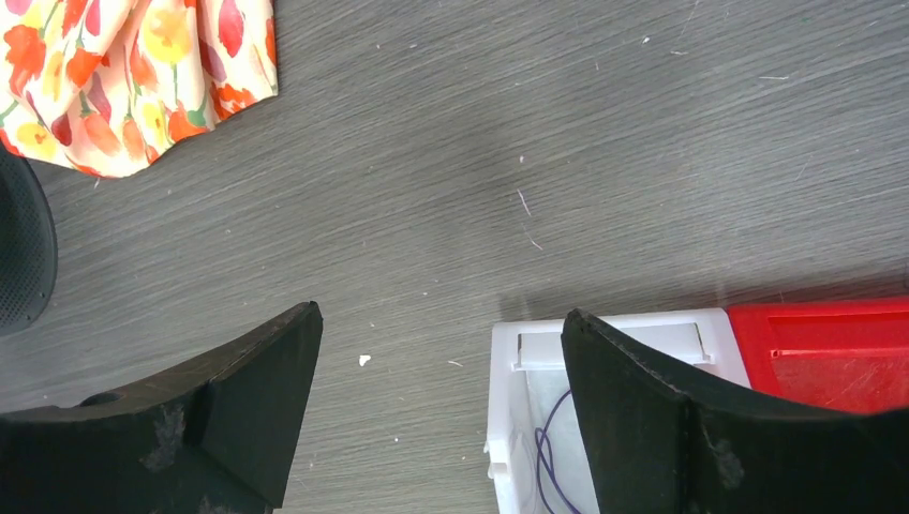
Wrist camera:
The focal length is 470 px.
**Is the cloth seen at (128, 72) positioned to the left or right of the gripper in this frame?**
Horizontally, the cloth seen at (128, 72) is offset from the gripper to the left.

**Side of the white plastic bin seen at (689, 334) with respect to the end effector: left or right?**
Relative to the gripper, the white plastic bin seen at (689, 334) is on the right.

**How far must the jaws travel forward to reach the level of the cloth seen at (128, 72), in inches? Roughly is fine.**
Only counting the approach direction, the cloth seen at (128, 72) is forward of the fingertip plane by 8 in.

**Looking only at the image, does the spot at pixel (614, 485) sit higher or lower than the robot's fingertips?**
The spot at pixel (614, 485) is lower in the image.

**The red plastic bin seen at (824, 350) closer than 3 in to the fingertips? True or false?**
False.

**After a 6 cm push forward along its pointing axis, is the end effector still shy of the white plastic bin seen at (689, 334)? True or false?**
False.

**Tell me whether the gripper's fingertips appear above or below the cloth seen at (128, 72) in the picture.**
The gripper's fingertips appear below the cloth seen at (128, 72) in the picture.

